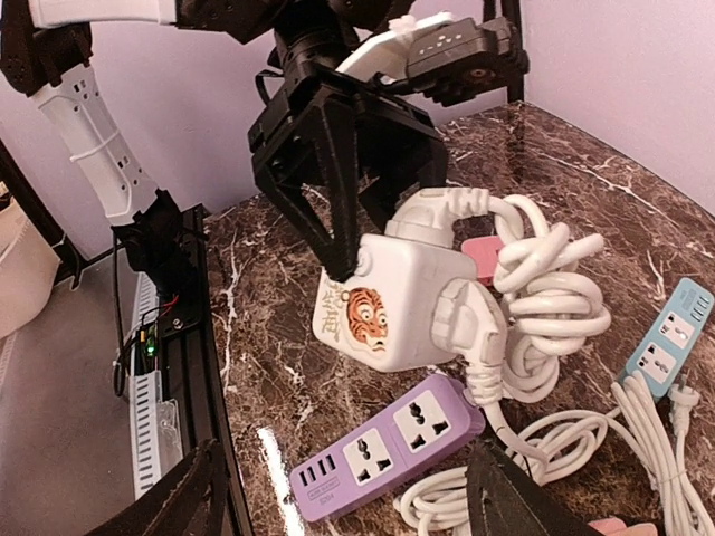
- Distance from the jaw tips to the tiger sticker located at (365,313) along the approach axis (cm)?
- 7.6 centimeters
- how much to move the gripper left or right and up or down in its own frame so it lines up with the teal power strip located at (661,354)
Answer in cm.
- right 28.6 centimeters, then down 9.6 centimeters
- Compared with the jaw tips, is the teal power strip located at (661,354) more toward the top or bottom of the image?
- top
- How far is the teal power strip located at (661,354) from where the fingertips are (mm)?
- 333 millimeters
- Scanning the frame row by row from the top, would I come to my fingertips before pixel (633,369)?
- no
